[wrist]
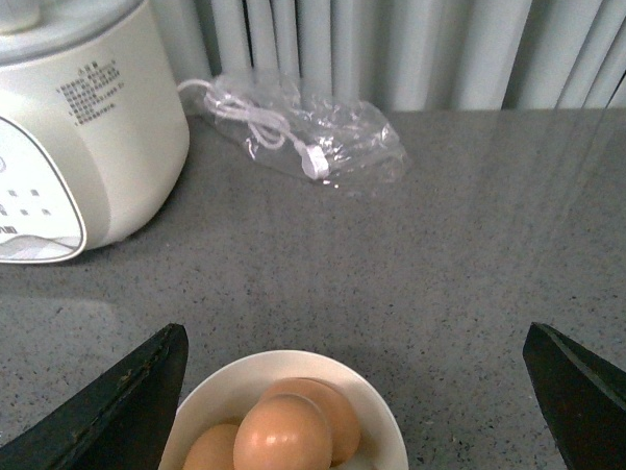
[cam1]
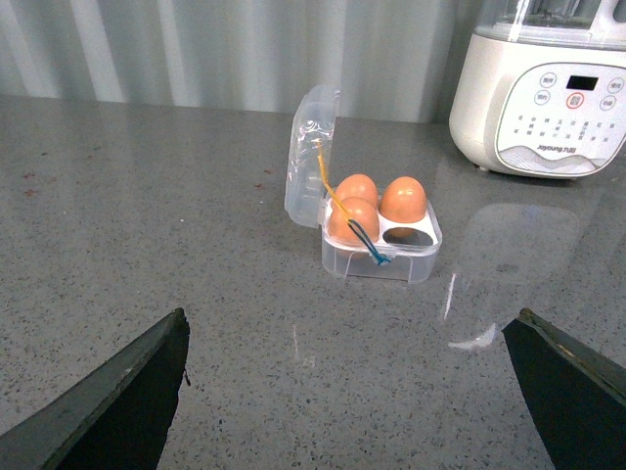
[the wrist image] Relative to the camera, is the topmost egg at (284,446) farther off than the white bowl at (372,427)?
No.

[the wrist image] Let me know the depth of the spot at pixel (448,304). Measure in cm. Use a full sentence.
The spot at pixel (448,304) is at a depth of 30.8 cm.

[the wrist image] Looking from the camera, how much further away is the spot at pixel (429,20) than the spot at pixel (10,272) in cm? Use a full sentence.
Measured from the camera, the spot at pixel (429,20) sits behind the spot at pixel (10,272) by 11.5 cm.

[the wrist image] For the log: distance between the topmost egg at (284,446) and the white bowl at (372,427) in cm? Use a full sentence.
The 3D distance between the topmost egg at (284,446) and the white bowl at (372,427) comes to 6.3 cm.

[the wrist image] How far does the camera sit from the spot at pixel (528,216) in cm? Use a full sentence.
The spot at pixel (528,216) has a depth from the camera of 37.9 cm.

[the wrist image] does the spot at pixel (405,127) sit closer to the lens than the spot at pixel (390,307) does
No.

